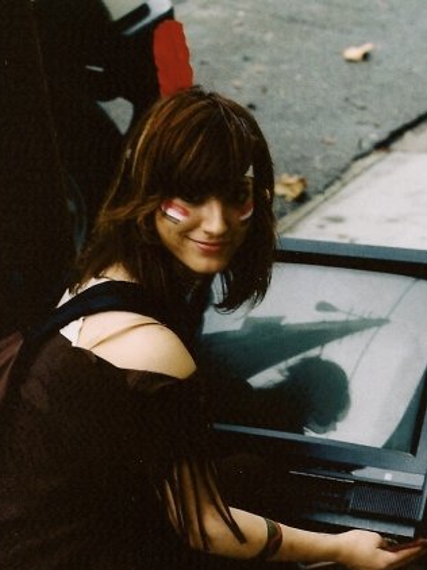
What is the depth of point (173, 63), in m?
2.46
